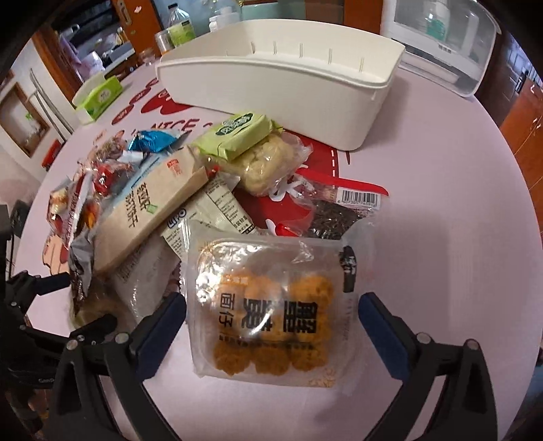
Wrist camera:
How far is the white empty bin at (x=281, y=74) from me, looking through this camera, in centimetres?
13.5 centimetres, roughly.
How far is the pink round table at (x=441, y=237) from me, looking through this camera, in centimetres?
14.7 centimetres, roughly.
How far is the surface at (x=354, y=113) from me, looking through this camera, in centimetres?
13.7 centimetres, roughly.
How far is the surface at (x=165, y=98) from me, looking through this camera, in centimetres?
28.4 centimetres, roughly.
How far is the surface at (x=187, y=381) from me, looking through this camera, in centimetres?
12.4 centimetres, roughly.
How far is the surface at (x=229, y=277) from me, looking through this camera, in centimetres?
11.0 centimetres, roughly.
